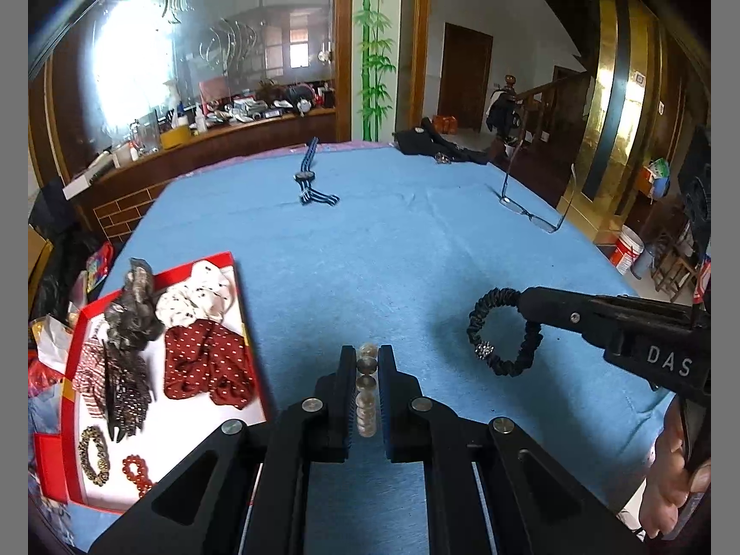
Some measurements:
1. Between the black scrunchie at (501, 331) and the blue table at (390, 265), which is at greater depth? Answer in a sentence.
The blue table sits farther back.
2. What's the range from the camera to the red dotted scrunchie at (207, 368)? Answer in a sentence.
It's roughly 0.183 m from the lens.
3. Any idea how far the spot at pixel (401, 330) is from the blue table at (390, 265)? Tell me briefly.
roughly 0.095 m
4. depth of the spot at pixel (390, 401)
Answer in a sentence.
That's 0.083 m.
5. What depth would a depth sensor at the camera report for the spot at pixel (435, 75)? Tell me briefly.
Maybe 3.223 m.
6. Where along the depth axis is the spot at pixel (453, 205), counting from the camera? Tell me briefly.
Roughly 0.433 m from the viewpoint.
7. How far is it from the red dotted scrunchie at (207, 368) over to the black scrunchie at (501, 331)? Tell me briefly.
Roughly 0.285 m.
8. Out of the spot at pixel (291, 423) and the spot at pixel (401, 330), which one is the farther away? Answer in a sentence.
The farther one is the spot at pixel (401, 330).
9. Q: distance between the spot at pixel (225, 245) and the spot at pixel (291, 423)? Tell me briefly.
Around 0.342 m, point to point.
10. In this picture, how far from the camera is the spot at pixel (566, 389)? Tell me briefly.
Looks like 0.197 m.
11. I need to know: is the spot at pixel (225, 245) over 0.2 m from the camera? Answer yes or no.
Yes
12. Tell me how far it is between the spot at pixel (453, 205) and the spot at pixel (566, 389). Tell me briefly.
Just about 0.347 m.
